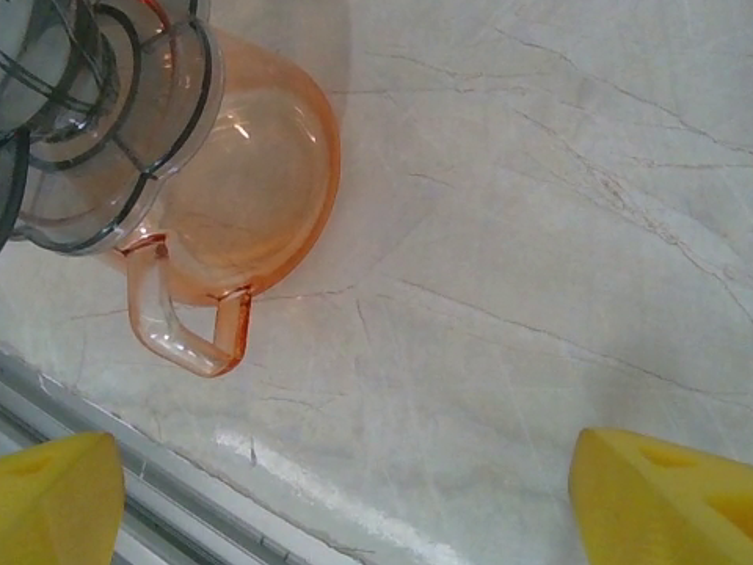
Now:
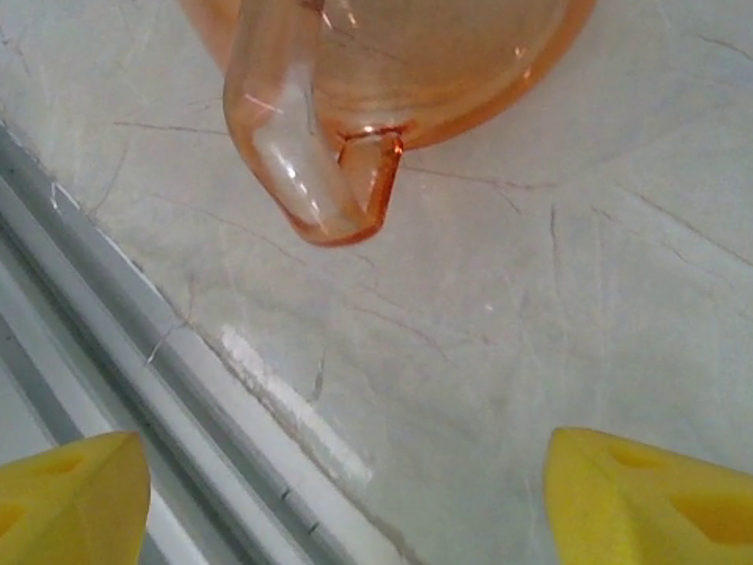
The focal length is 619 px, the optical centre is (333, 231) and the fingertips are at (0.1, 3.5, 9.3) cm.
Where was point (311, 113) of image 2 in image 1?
[178, 316]
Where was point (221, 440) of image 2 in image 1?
[206, 515]
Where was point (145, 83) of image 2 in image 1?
[86, 284]
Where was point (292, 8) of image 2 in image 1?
[153, 262]
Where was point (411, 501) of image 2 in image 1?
[328, 510]
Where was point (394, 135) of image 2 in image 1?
[244, 291]
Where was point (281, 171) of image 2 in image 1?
[174, 350]
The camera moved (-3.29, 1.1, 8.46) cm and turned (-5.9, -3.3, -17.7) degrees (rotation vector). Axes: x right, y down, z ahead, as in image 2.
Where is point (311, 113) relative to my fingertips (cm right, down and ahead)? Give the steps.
Same point in image 1: (178, 316)
Lens distortion: small
With the camera's turn undone = (178, 316) rotated by (5.9, 3.3, 17.7) degrees = (207, 207)
Parallax in x = 207 - 311 = -104 px
Pixels from centre = 207 - 333 = -126 px
Depth = (focal length × move right - pixels from centre × move ahead) / parallax = (619 × (-3.29) - (-126) × 8.46) / (-104) = (-2036.51 - (-1065.96)) / (-104) = -970.55 / (-104) = 9.3 cm
Right of the camera = (x - centre x) × depth / focal length = (311 - 333) × 9.3 / 619 = -0.3 cm
Down from the camera = (y - centre y) × depth / focal length = (113 - 231) × 9.3 / 619 = -1.8 cm
Offset = (right, down, depth) - fingertips = (-0.3, -1.8, 9.3) - (0.1, 3.5, 9.3) = (-0.4, -5.3, 0.0) cm
Would the fingertips close on that exact spot? no
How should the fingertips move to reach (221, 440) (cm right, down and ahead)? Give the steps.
Same point in image 1: (206, 515)
Lens distortion: small
With the camera's turn undone = (206, 515) rotated by (5.9, 3.3, 17.7) degrees = (180, 396)
Parallax in y = 396 - 440 = -44 px
Pixels from centre = 396 - 231 = 165 px
Depth = (focal length × move down - pixels from centre × move ahead) / parallax = (619 × 1.1 - 165 × 8.46) / (-44) = (680.9 - 1395.9) / (-44) = -715 / (-44) = 16.2 cm
Right of the camera = (x - centre x) × depth / focal length = (221 - 333) × 16.2 / 619 = -2.9 cm
Down from the camera = (y - centre y) × depth / focal length = (440 - 231) × 16.2 / 619 = 5.5 cm
Offset = (right, down, depth) - fingertips = (-2.9, 5.5, 16.2) - (0.1, 3.5, 9.3) = (-3.0, 2.0, 6.9) cm
Would the fingertips close on that exact spot? no
